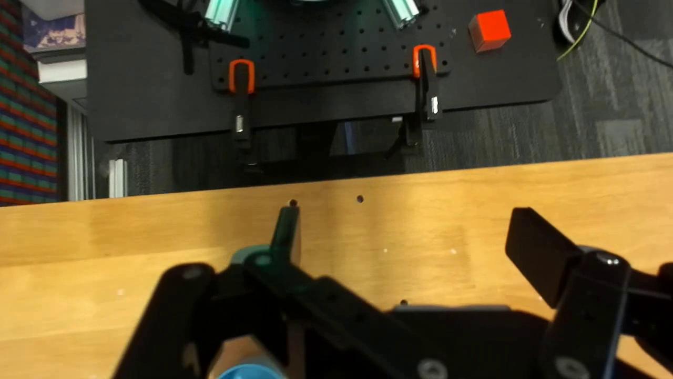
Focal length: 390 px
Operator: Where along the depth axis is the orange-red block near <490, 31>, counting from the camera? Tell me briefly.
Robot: Looks like 20.2in.
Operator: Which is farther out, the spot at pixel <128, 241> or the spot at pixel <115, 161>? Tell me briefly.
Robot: The spot at pixel <115, 161> is further.
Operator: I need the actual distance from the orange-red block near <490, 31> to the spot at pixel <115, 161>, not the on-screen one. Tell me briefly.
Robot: Looks like 42.1in.
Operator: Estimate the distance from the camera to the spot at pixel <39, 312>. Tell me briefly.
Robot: Around 16.6in.
